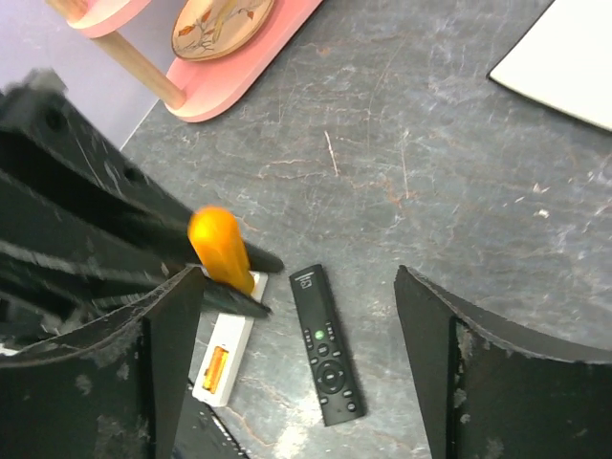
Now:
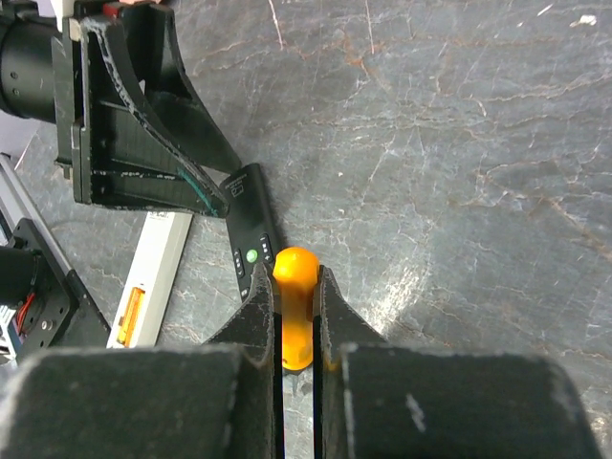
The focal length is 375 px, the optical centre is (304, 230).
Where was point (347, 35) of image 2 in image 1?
[388, 179]
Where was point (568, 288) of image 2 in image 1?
hidden
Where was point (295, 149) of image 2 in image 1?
[348, 257]
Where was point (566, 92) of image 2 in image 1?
[530, 257]
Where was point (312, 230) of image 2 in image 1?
[362, 320]
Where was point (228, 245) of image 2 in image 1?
[295, 321]
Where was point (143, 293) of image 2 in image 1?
[227, 352]
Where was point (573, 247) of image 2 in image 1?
hidden
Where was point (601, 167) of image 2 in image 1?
[547, 309]
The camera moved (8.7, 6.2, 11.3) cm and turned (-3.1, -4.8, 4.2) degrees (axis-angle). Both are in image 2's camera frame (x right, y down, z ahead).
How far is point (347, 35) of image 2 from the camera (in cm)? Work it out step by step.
Same point in image 1: (388, 179)
Lens distortion: small
Without the rotation = (388, 179) rotated by (3.1, 4.8, -4.2) degrees = (418, 149)
Disparity in y = 149 - 35 = 114 px
Pixels from centre = 149 - 230 = -81 px
Depth = (focal length × move down - pixels from centre × move ahead) / disparity = (375 × 6.2 - (-81) × 11.3) / 114 = (2325 - (-915.3)) / 114 = 3240.3 / 114 = 28.4 cm
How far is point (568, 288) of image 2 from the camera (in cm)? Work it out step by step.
Same point in image 1: hidden, so can't triangulate
Estimated depth ≈ 17.0 cm
